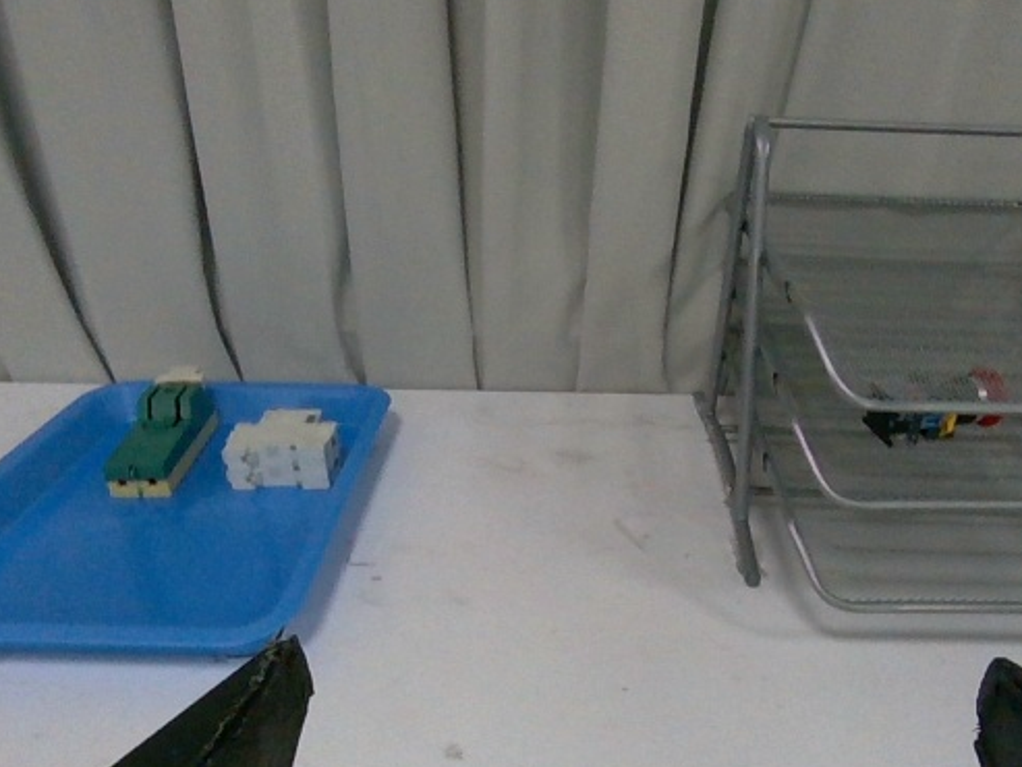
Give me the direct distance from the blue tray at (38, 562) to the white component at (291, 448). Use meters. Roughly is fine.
0.18

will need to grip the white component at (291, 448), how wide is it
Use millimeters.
80

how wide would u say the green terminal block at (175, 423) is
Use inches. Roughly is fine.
2

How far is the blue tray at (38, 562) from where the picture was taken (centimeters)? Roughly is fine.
54

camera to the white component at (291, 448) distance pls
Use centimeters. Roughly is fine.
59

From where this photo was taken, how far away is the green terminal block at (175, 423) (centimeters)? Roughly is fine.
63

